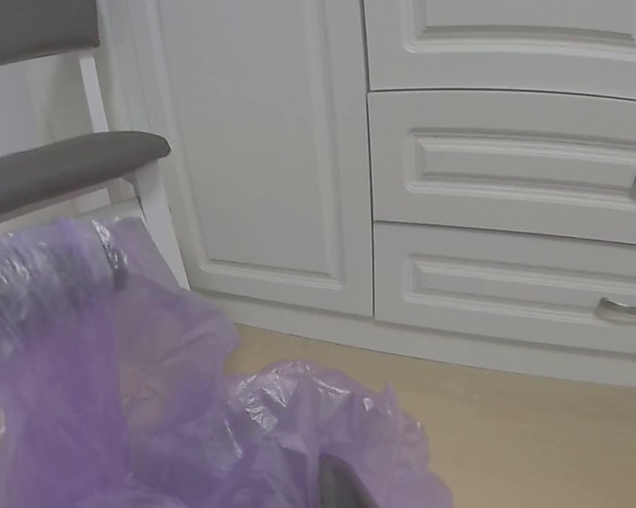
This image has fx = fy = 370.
Operator: Does pixel <548, 115> or pixel <291, 278> sit farther from the camera? Answer in JSON.
Robot: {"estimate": "pixel <291, 278>"}
Operator: Tell me how far into the scene pixel <527, 189> sits, measured from the camera. Use centimetres. Answer in JSON.
Robot: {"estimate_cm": 44.0}
Operator: If you stretched a string from pixel <386, 349> straight to pixel <527, 189>, how long would it be, in centimetres? Answer in JSON.
Robot: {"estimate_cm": 36.7}
Operator: Work out whether pixel <250, 255> or pixel <243, 70> is the more distant one. Answer in JSON.
Robot: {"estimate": "pixel <250, 255>"}
